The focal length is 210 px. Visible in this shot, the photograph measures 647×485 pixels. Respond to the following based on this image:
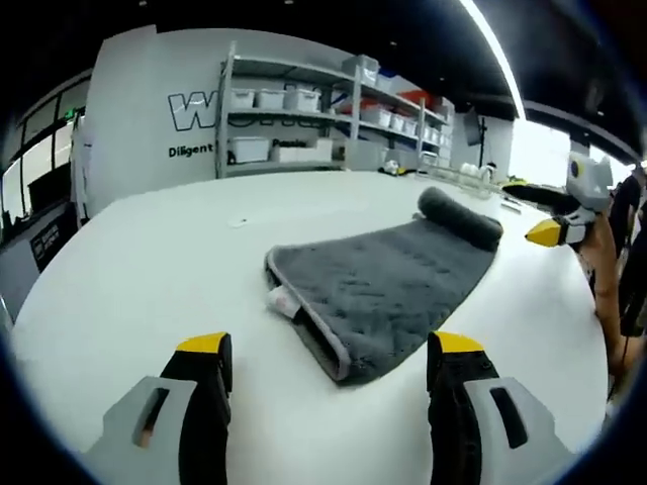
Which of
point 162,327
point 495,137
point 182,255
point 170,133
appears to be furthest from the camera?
point 495,137

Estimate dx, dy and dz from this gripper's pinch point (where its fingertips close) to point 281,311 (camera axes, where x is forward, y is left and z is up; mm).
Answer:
(35, 34, -4)

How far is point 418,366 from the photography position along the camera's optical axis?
12.4 centimetres

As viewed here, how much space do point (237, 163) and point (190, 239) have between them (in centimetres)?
196.2

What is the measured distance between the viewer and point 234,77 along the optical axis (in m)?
1.756

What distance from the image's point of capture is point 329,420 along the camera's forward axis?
0.089 meters

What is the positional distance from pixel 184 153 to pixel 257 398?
2.569m

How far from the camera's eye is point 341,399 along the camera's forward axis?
0.103 m

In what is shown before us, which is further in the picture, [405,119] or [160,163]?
[405,119]

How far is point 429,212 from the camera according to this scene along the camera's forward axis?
0.355 m

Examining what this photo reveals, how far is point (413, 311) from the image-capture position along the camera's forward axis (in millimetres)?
162

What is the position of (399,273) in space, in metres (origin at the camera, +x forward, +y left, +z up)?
(0.215, -0.075, -0.033)

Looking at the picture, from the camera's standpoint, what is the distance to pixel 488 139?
405.1 cm

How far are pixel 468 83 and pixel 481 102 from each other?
1.126 metres

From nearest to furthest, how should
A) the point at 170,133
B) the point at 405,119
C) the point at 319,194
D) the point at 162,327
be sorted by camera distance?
the point at 162,327, the point at 319,194, the point at 170,133, the point at 405,119

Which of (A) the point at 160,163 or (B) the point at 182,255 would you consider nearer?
(B) the point at 182,255

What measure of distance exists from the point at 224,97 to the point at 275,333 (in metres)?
2.003

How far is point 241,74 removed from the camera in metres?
1.749

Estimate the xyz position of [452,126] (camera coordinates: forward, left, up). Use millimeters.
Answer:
(4115, -3094, 2865)

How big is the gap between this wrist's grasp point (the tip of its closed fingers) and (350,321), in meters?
0.033

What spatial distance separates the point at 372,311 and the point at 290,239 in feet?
0.572

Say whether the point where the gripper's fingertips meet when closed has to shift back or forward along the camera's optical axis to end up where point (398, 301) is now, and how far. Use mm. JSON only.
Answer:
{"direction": "forward", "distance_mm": 49}

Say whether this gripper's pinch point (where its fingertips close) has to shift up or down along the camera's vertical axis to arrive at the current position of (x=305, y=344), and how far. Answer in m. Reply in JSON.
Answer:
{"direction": "down", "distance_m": 0.022}

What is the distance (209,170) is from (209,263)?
94.39 inches

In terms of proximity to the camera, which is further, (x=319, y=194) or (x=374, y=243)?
(x=319, y=194)

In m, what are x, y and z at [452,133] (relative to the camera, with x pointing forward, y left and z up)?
(4.294, -3.172, 2.757)

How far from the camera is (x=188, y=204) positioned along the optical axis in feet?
1.476
